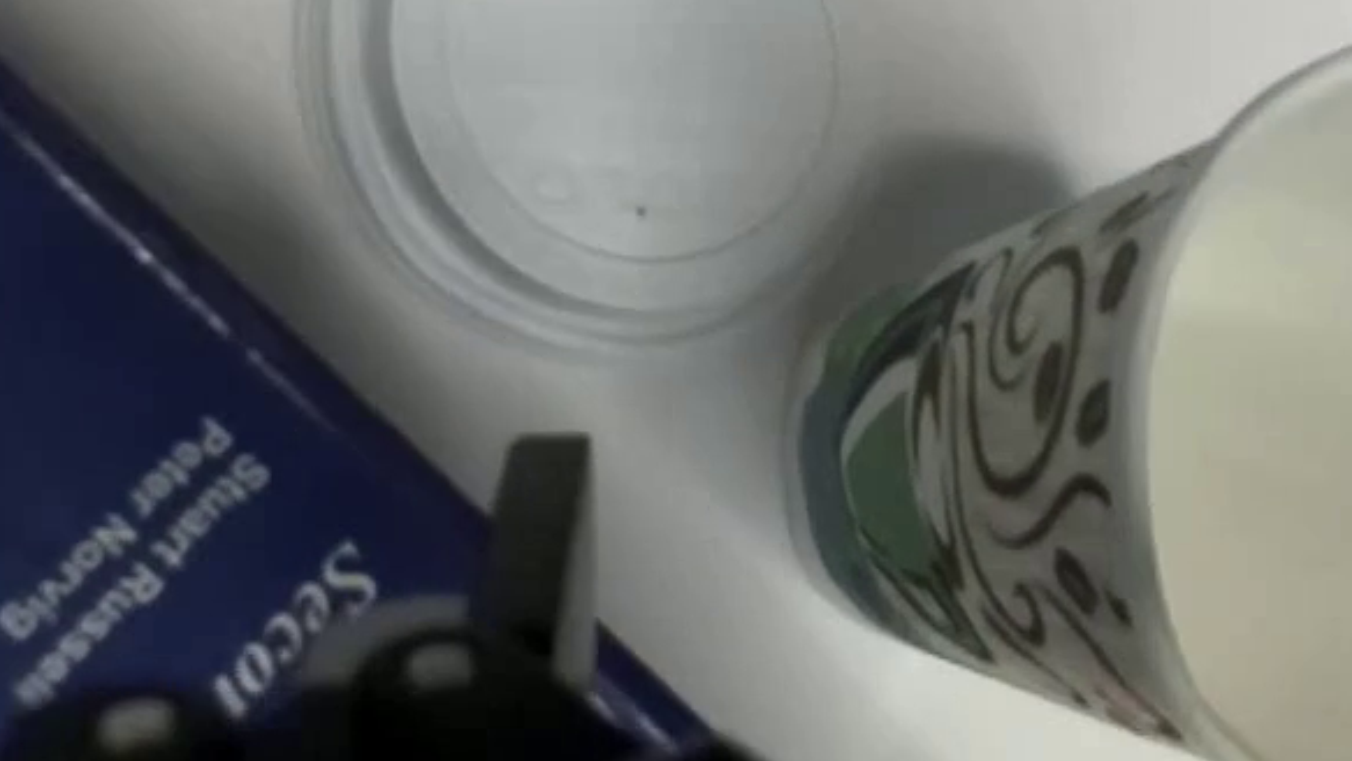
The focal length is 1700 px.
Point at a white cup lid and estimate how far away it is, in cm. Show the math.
Position in the image: (571, 8)
Edges: (313, 91), (836, 54)
Span in the image = sqrt((836 - 313)^2 + (91 - 54)^2) = 524 px
Real span: about 8.0 cm
Distance = focal length * real span / span in the image = 1700 * 8.0 / 524 = 26.0 cm
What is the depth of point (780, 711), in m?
0.266
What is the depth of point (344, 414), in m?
0.194
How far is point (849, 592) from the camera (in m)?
0.257
